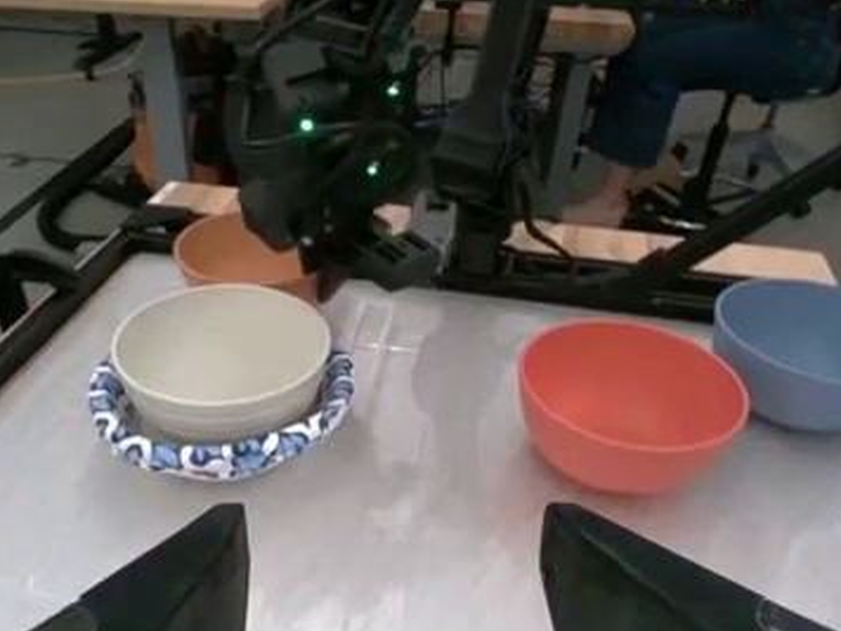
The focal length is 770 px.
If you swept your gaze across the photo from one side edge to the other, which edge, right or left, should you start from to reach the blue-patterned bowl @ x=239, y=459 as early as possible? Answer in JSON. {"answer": "left"}
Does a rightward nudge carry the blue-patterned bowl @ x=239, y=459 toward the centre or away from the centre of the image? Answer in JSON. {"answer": "toward the centre"}
